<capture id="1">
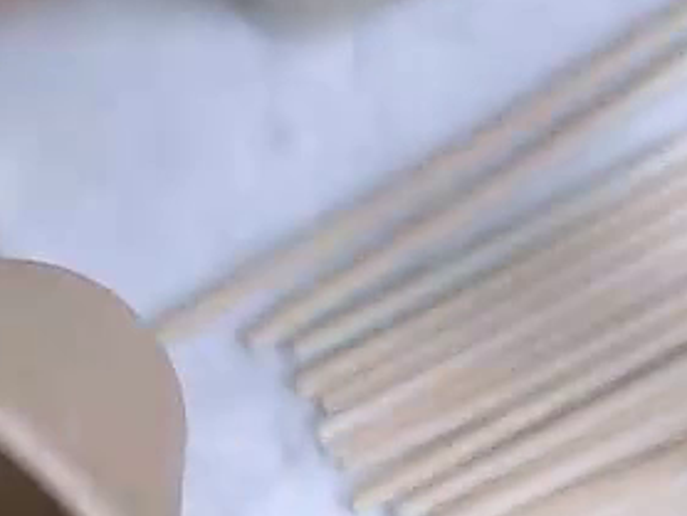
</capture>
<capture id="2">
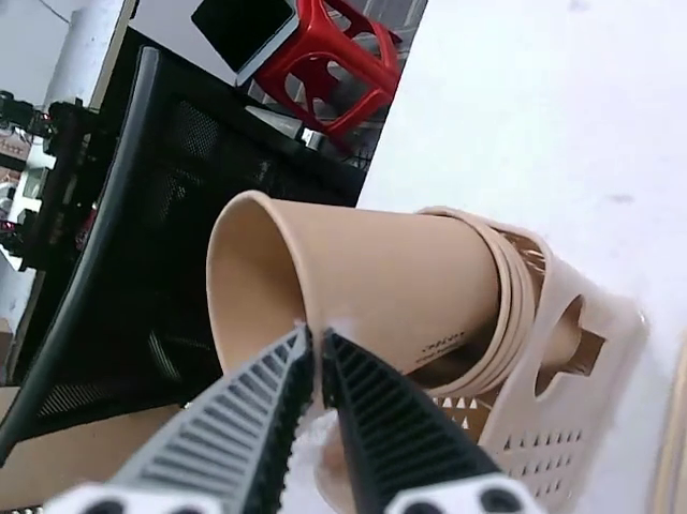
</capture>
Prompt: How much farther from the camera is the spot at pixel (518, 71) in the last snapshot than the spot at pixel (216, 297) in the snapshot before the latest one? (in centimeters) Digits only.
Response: 12.2

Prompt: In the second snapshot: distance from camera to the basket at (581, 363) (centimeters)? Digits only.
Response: 26.0

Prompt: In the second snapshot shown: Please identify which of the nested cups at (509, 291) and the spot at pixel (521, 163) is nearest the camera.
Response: nested cups at (509, 291)

